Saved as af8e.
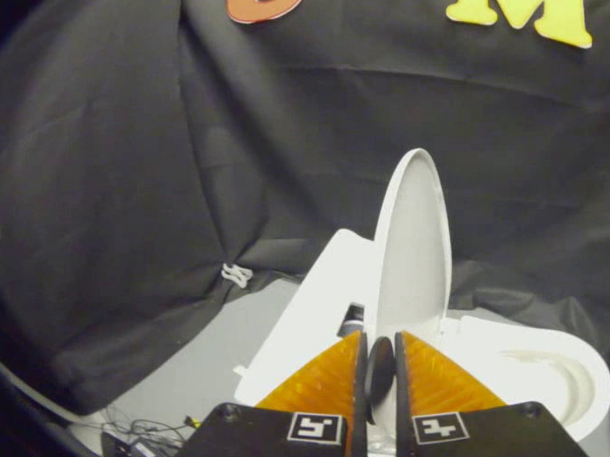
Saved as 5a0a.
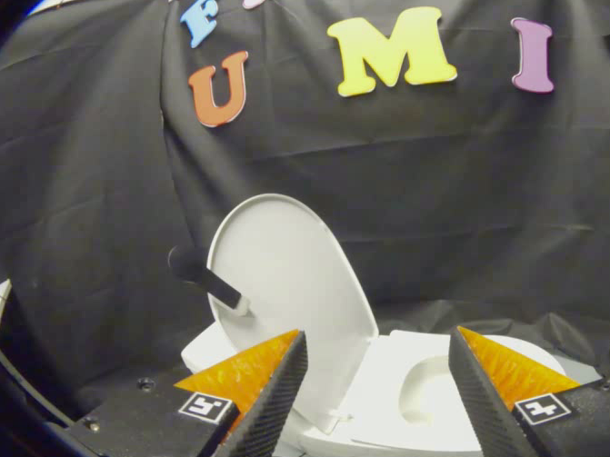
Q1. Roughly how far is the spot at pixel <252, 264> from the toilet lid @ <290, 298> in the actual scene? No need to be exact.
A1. roughly 10 centimetres

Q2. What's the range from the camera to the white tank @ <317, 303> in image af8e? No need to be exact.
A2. roughly 39 centimetres

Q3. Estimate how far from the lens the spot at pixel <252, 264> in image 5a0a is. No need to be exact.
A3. roughly 43 centimetres

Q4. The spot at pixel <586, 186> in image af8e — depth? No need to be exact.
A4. roughly 59 centimetres

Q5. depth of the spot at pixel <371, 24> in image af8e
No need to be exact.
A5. roughly 60 centimetres

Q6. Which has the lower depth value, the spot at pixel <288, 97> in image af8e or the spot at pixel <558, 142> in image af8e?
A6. the spot at pixel <558, 142> in image af8e

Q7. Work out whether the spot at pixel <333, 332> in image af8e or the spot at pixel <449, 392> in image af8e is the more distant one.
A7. the spot at pixel <333, 332> in image af8e

